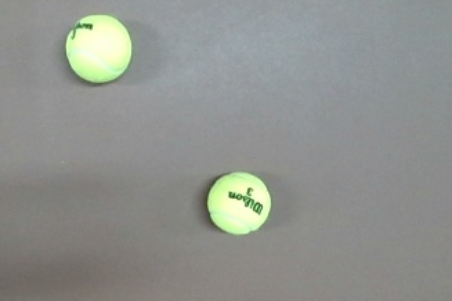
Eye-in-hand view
**Question:** How wide must the gripper open to fit around the yellow Wilson tennis ball at pixel (98, 40)?
**Answer:** 0.065 m.

**Question:** How far off is the yellow Wilson tennis ball at pixel (98, 40) from whoever took this picture?
**Answer:** 0.527 m.

